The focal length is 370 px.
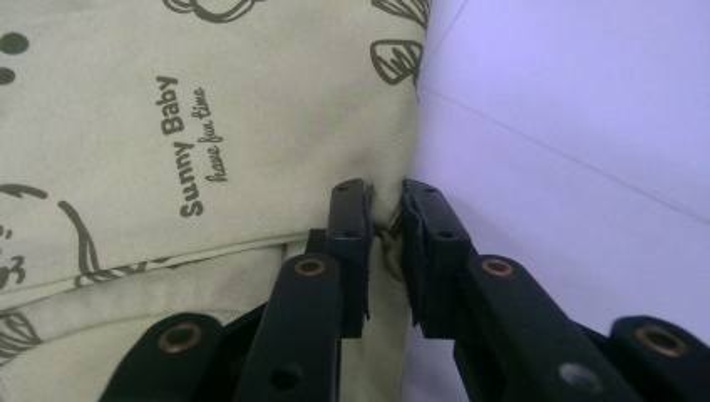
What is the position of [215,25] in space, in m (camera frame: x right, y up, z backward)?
(-0.043, 0.054, -0.111)

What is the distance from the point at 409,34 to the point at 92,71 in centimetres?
9.5

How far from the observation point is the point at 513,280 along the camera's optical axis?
0.067m

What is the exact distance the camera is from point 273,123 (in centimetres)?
10.3

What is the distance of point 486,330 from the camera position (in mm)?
61

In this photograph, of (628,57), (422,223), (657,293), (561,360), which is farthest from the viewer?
(628,57)

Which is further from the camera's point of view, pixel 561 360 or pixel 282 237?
pixel 282 237

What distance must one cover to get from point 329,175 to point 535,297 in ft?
0.191

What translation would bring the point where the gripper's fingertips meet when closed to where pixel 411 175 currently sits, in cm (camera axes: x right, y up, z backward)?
(0.7, 1.4, 1.0)

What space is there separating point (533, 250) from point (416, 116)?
0.055 meters

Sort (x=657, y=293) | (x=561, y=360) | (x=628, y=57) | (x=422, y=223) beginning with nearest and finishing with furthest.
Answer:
1. (x=561, y=360)
2. (x=422, y=223)
3. (x=657, y=293)
4. (x=628, y=57)

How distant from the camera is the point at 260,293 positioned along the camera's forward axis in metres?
0.093

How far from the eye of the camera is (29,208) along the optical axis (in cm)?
9.6

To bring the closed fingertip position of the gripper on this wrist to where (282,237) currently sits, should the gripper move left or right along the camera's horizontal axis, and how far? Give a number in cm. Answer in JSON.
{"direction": "left", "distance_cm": 2.8}

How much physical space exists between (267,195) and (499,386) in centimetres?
6.8

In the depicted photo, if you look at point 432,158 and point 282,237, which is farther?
point 432,158

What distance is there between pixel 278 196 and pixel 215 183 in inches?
0.70

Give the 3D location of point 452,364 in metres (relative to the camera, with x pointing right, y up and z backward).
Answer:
(0.025, -0.042, -0.093)

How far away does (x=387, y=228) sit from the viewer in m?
0.097

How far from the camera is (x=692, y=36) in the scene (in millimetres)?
131

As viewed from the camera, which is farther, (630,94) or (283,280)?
(630,94)

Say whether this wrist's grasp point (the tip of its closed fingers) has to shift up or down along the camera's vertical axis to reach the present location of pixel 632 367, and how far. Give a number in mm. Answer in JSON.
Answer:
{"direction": "down", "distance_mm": 19}

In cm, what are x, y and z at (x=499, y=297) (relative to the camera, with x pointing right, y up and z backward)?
(2.5, -1.7, -6.2)

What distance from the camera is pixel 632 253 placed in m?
0.108

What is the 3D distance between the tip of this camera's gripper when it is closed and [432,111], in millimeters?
44

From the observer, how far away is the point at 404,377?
90 millimetres

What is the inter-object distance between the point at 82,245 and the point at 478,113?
4.88 inches
